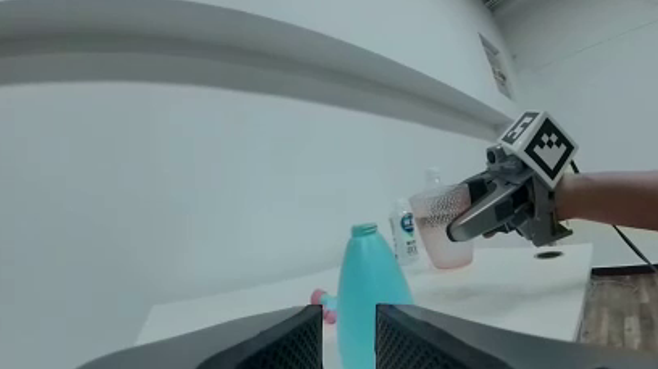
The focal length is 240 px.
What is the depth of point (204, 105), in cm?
60.9
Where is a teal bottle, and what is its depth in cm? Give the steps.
Position in the image: (365, 274)
Edge pixels: (337, 301), (412, 301)
Size in pixels = 412 − 337 = 75 px
True size ≈ 6.8 cm
Depth = focal length × true size ÷ size in pixels = 240 × 6.8 ÷ 75 = 21.8 cm
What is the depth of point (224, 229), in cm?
58.9
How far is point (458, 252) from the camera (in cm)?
26.9
